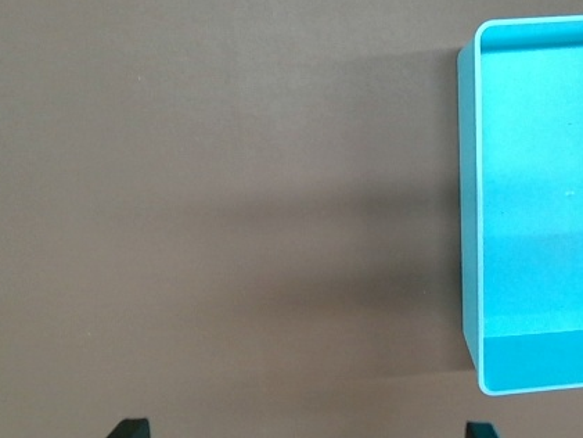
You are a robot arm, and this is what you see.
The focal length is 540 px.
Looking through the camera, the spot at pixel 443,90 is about 50.7 centimetres away.
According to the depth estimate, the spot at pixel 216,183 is 54.3 centimetres from the camera.
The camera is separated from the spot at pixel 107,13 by 51.9 centimetres.
